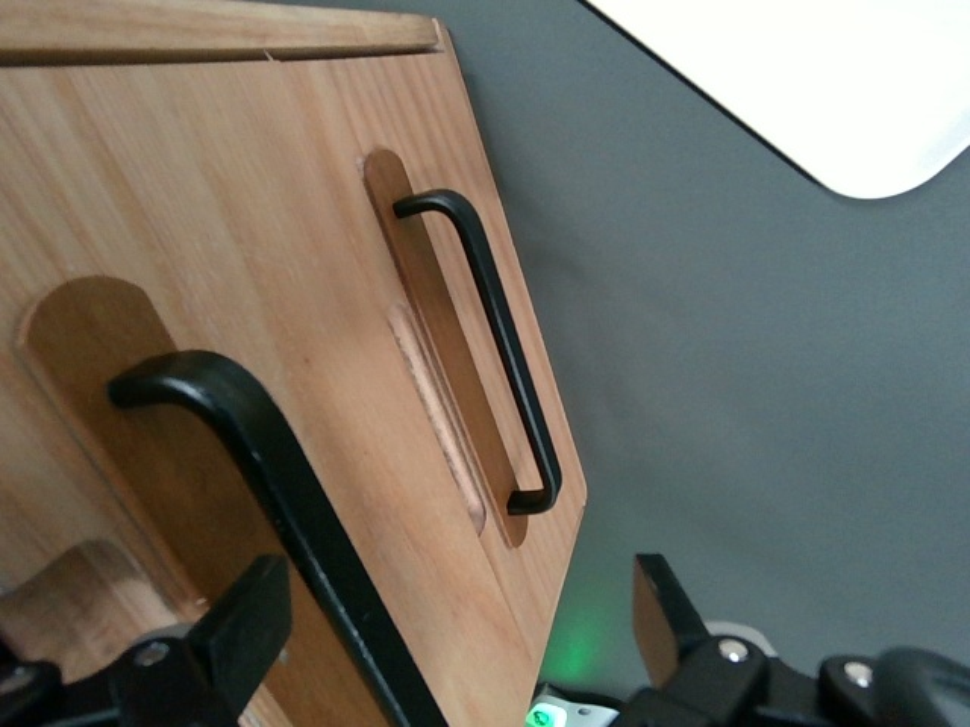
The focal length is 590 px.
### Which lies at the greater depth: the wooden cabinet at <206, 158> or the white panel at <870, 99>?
the white panel

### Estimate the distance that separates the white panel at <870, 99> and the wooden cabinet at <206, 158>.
0.292 metres

